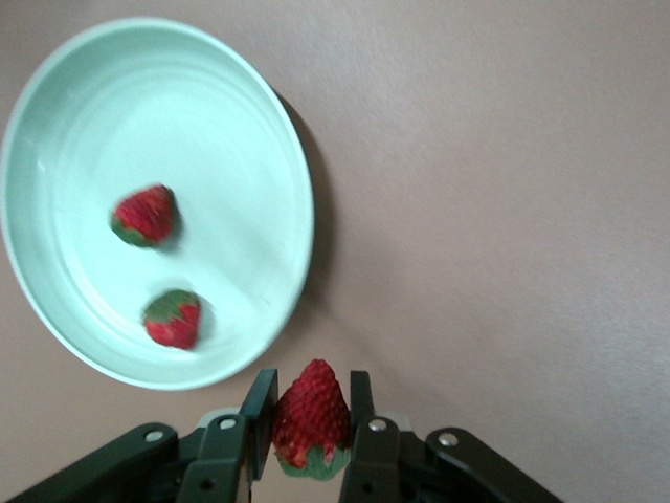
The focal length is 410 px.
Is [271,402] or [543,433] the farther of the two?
[543,433]

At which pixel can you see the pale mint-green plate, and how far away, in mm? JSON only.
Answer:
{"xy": [298, 189], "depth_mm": 204}

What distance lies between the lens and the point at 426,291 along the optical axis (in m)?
0.21

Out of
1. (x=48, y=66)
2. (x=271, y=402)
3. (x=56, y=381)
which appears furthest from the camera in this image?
(x=56, y=381)

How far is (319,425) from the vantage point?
0.13m

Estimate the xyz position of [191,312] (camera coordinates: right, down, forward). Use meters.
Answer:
(-0.083, 0.032, 0.227)

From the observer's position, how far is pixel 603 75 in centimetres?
18.0

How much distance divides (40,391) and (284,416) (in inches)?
9.85

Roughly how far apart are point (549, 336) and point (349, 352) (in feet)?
0.34

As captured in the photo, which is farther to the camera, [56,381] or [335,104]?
[56,381]

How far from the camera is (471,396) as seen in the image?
0.21 m

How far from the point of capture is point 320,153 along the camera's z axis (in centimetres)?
21.6

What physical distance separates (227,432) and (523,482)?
0.08 metres

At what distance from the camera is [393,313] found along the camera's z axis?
0.22 metres

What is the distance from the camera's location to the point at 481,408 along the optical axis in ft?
0.70

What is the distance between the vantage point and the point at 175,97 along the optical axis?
22.8 cm

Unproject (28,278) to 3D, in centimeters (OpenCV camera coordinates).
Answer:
(-19.1, 1.4, 24.8)

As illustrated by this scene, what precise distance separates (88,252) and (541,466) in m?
0.29
